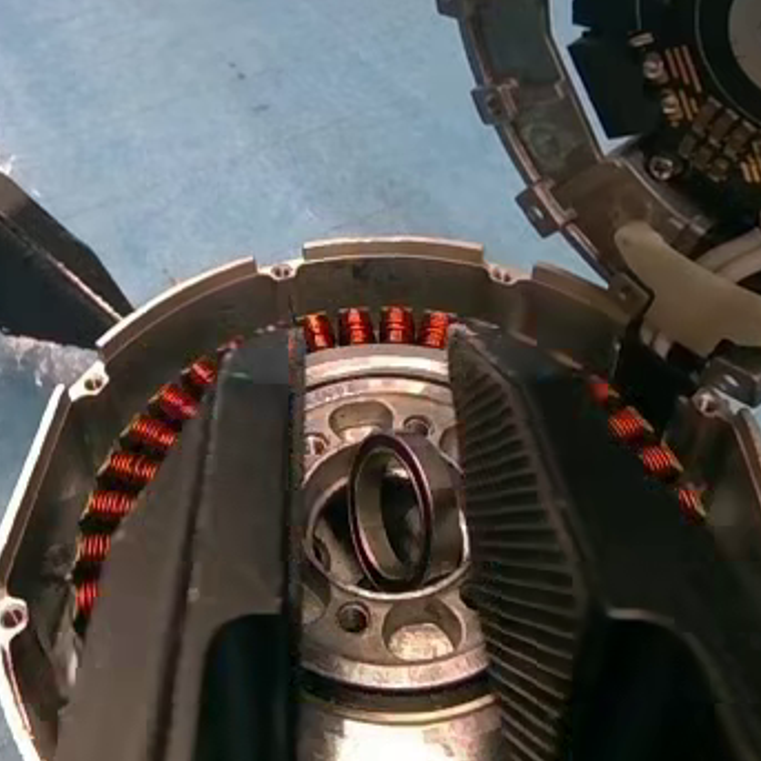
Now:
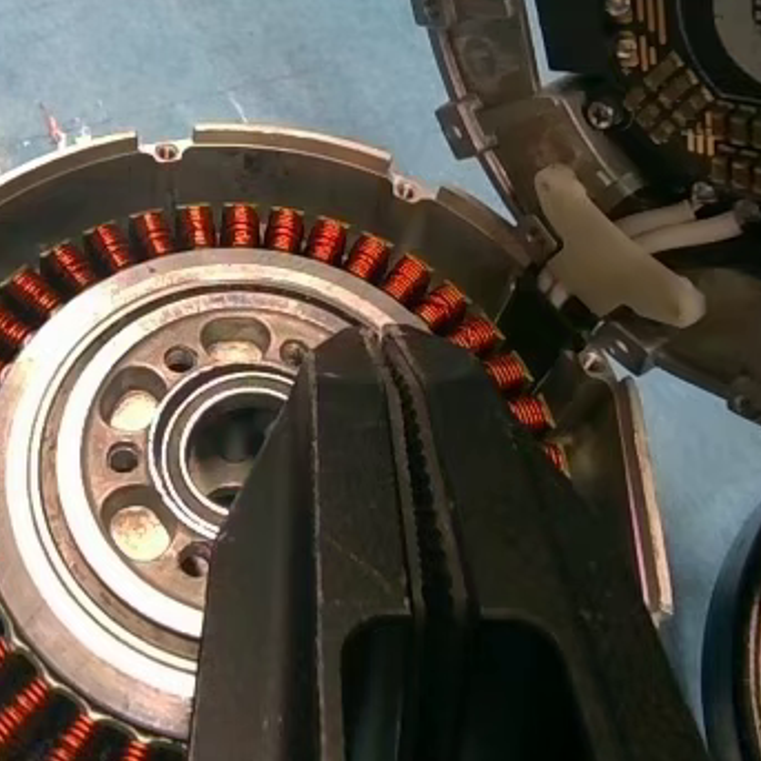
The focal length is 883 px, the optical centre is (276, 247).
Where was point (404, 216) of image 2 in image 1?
[506, 300]
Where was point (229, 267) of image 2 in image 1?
[350, 361]
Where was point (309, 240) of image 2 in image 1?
[420, 331]
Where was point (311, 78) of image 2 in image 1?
[402, 207]
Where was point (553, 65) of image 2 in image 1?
[610, 133]
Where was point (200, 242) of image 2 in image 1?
[321, 345]
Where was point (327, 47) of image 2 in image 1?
[412, 178]
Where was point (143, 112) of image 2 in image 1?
[254, 261]
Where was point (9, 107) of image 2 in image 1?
[138, 276]
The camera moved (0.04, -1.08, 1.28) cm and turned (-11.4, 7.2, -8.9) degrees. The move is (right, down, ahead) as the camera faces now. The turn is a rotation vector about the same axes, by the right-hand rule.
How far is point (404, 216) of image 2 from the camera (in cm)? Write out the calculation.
In image 1: (506, 300)
Lens distortion: small
Without the rotation = (506, 300) rotated by (11.4, -7.2, 8.9) degrees = (394, 151)
Disparity in y = 151 - 216 = -65 px
Pixels from centre = 151 - 247 = -96 px
Depth = (focal length * move down - pixels from centre * move ahead) / disparity = (883 * (-1.08) - (-96) * 1.28) / (-65) = (-953.64 - (-122.88)) / (-65) = -830.76 / (-65) = 12.8 cm
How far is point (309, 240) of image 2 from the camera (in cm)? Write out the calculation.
In image 1: (420, 331)
Lens distortion: small
Without the rotation = (420, 331) rotated by (11.4, -7.2, 8.9) degrees = (307, 168)
Disparity in y = 168 - 240 = -72 px
Pixels from centre = 168 - 247 = -79 px
Depth = (focal length * move down - pixels from centre * move ahead) / disparity = (883 * (-1.08) - (-79) * 1.28) / (-72) = (-953.64 - (-101.12)) / (-72) = -852.52 / (-72) = 11.8 cm
